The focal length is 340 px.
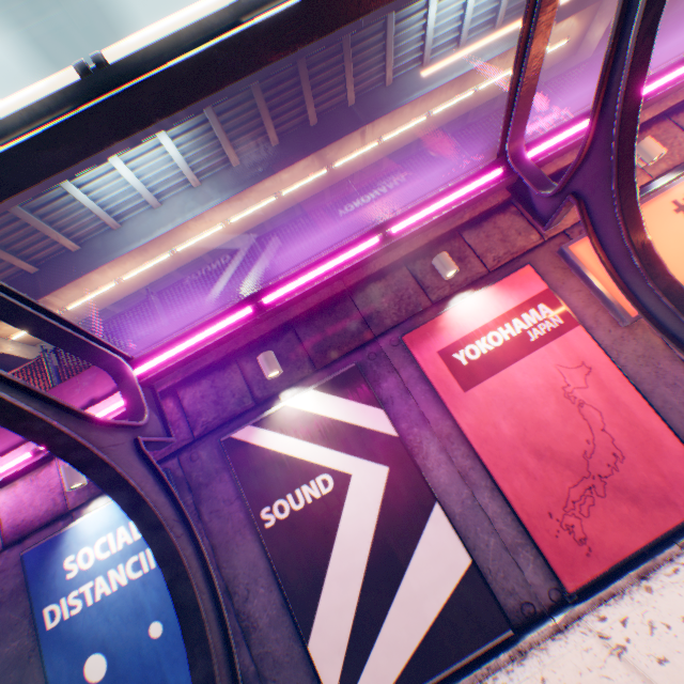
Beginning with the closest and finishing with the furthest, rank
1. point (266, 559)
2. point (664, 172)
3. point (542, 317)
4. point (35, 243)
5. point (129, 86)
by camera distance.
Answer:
point (129, 86)
point (266, 559)
point (542, 317)
point (664, 172)
point (35, 243)

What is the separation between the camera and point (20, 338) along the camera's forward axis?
45.8 feet

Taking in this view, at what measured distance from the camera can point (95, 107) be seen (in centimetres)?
261

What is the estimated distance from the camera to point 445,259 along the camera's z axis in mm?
5949

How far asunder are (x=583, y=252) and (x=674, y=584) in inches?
190

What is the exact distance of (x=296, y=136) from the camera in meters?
13.8

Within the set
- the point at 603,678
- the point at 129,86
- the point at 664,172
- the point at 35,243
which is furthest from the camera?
the point at 35,243

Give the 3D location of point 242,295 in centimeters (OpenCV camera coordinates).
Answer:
(-196, -91, 670)

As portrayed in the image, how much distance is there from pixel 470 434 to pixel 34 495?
751 cm

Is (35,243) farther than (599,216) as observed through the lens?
Yes

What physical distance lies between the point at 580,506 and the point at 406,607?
2.90 m

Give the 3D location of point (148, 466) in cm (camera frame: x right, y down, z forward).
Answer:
(-256, 164, 451)

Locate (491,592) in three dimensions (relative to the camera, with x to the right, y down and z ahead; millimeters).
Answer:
(2095, 3521, 4805)

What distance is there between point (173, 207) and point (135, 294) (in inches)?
249

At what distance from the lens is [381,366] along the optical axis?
19.6 feet

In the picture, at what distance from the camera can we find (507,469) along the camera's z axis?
5191mm

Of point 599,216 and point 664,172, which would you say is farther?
point 664,172

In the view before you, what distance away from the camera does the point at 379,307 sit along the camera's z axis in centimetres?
627

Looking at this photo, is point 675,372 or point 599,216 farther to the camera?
point 675,372

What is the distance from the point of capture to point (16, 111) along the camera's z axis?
2.56 m

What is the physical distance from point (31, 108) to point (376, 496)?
228 inches

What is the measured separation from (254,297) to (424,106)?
13481 mm

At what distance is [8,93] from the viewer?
8.04m
